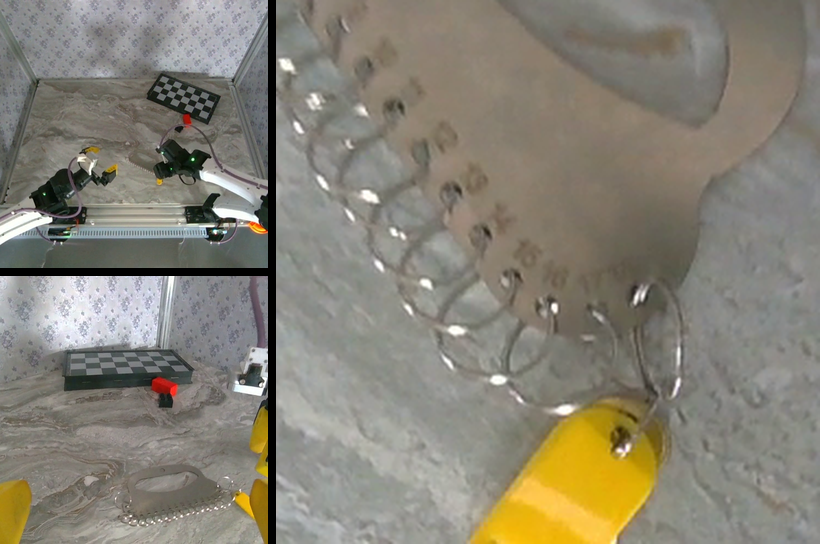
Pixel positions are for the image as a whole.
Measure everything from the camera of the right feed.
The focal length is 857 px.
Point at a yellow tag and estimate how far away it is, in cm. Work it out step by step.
Position in the image: (563, 510)
Edges: (520, 475), (608, 543)
Span in pixels = √((608 − 520)² + (543 − 475)²) = 111 px
True span ≈ 2.1 cm
Depth = focal length × true span ÷ span in pixels = 857 × 2.1 ÷ 111 = 16.2 cm
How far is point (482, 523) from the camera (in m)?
0.170
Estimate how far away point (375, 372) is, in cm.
17.4
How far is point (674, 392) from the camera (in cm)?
16.4
